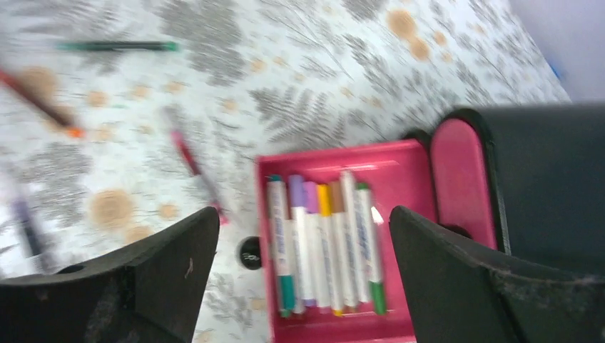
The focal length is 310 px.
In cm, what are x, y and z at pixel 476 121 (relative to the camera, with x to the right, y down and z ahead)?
(11.5, -3.6, 20.5)

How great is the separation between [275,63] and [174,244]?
30.5cm

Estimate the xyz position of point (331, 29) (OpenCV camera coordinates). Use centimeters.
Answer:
(3.2, -18.1, 38.4)

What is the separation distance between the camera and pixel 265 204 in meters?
0.279

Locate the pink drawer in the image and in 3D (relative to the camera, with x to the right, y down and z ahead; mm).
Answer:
(399, 161), at (91, -13, 296)

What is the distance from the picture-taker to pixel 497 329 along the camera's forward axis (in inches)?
2.62

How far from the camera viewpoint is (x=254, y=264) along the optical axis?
0.274 m

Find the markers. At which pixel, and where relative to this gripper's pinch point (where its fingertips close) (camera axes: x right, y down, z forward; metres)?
(324, 244), offset (0.018, 0.046, 0.139)

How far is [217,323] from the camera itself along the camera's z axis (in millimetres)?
319

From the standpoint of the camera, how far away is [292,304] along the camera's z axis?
0.914 feet

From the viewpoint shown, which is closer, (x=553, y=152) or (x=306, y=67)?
(x=553, y=152)

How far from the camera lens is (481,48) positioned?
16.94 inches

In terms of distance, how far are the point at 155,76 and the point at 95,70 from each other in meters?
0.058

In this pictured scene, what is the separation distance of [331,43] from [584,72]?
0.367 metres

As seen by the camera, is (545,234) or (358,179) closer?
(545,234)

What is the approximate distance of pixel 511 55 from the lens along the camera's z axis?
1.443 ft

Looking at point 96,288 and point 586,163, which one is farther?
point 586,163

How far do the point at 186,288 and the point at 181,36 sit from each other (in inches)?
12.58

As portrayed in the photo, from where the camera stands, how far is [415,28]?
411 millimetres
